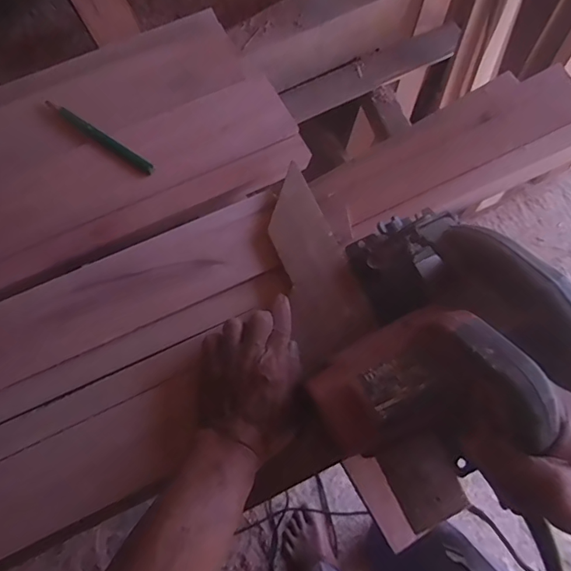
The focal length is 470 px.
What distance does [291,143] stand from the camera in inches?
20.80

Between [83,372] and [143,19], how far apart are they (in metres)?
0.54

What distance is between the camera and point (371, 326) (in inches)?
18.57

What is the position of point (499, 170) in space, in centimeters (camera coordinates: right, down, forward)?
(27.4, -14.9, 61.3)

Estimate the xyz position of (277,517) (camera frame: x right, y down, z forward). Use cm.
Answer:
(-2.2, 56.5, 116.8)

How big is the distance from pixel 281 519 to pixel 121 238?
0.94 metres

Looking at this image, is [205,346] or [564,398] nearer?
[564,398]

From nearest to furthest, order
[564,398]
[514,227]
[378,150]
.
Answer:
[564,398]
[514,227]
[378,150]

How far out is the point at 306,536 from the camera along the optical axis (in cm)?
115.2

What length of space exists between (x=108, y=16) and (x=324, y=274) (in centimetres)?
44.6

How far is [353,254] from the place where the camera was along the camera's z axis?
1.609 feet

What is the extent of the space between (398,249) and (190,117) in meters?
0.27

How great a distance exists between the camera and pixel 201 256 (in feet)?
1.60

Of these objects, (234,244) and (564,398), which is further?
(234,244)

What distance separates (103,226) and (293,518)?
94.8 cm

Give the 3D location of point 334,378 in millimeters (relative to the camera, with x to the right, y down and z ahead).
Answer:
(41, 79, 407)

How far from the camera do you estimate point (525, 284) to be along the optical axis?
0.39 meters

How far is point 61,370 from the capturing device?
18.31 inches

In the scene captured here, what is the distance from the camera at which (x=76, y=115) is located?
1.605 ft

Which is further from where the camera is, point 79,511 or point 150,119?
point 150,119

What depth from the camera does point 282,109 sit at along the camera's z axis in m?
0.52

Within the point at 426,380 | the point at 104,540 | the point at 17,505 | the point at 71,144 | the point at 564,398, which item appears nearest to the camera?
the point at 564,398

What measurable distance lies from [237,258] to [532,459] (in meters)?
0.31
